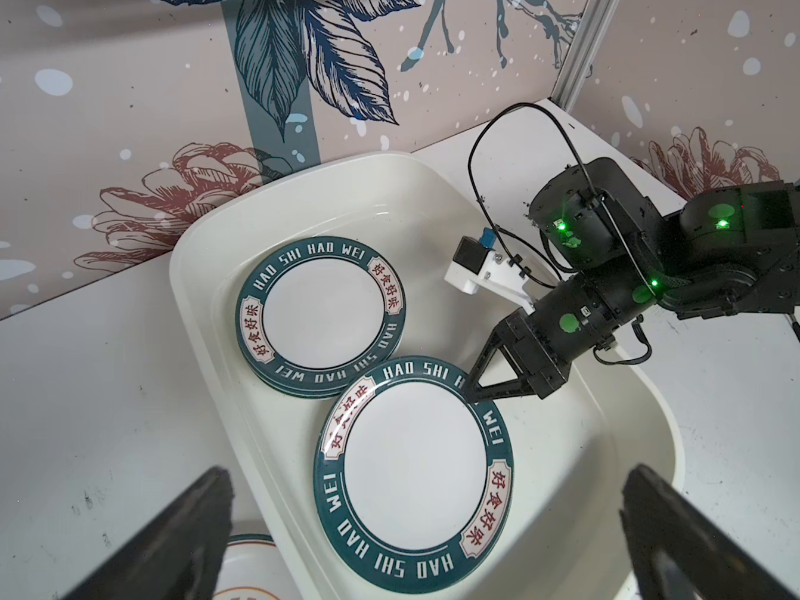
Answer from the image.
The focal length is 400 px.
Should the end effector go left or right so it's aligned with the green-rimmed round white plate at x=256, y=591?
Left.
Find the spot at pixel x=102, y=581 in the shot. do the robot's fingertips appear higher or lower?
Higher.
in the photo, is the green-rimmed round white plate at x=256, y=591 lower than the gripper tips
Yes.
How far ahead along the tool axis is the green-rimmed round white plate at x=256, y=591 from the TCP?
4.2 inches.
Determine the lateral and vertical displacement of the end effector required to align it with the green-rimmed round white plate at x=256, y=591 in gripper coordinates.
Left 5.2 inches / down 10.8 inches.
